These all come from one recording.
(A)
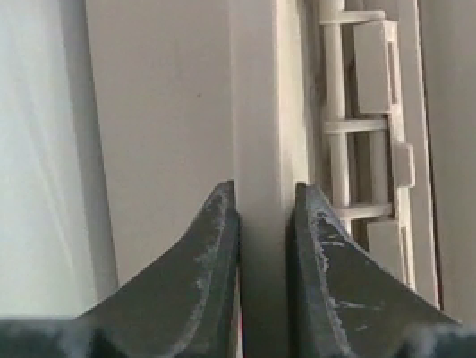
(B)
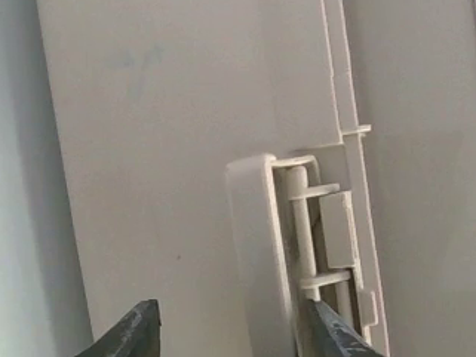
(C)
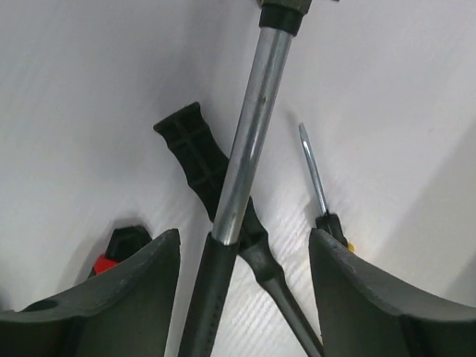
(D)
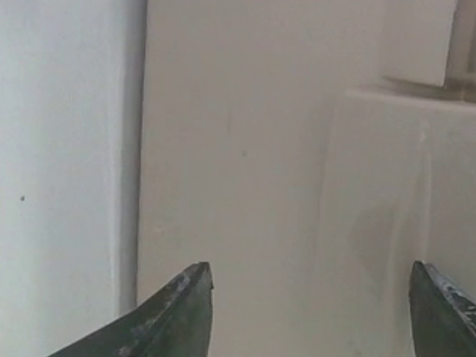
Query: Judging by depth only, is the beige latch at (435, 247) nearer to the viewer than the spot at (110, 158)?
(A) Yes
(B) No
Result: (A)
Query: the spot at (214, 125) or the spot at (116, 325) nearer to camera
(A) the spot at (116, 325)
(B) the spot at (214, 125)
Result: (A)
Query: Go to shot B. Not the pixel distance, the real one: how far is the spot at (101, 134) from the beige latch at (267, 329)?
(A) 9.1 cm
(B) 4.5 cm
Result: (A)
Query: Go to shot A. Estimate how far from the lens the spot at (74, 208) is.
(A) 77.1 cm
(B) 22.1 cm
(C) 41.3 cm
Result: (B)
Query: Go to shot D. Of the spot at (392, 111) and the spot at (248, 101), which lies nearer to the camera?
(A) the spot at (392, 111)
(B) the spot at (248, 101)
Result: (A)
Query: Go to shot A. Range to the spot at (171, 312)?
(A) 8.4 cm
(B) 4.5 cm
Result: (A)
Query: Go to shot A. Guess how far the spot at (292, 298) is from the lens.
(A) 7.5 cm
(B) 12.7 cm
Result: (B)
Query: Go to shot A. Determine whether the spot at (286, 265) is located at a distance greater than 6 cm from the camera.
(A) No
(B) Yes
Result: (B)
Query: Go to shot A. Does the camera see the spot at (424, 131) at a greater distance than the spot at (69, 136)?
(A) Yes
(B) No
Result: (B)
